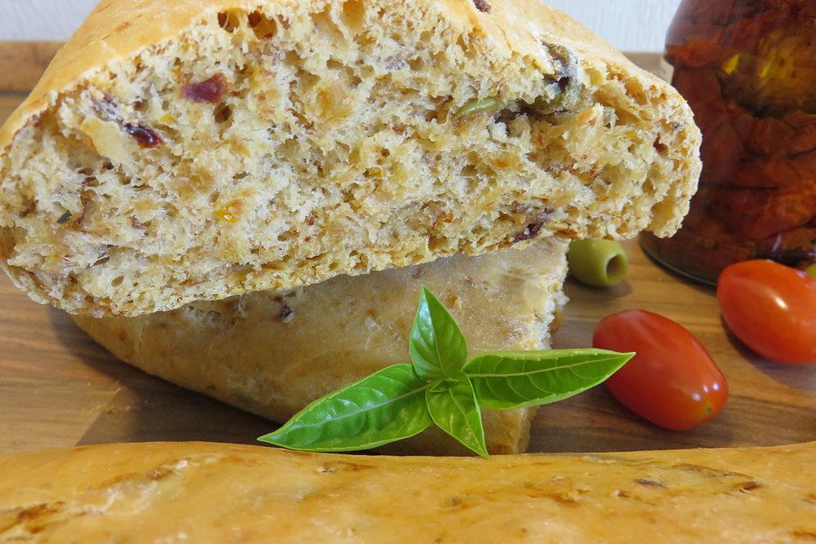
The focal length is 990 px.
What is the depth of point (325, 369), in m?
0.202
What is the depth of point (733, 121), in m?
0.229
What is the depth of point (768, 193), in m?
0.233
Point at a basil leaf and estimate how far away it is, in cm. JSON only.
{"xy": [360, 414], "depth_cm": 17.9}
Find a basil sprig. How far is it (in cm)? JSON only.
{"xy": [442, 389], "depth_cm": 18.4}
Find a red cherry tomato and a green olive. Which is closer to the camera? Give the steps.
Red cherry tomato: pixel (662, 370), depth ≈ 20.9 cm
Green olive: pixel (597, 262), depth ≈ 24.9 cm
Depths: 20.9 < 24.9
Closer: red cherry tomato
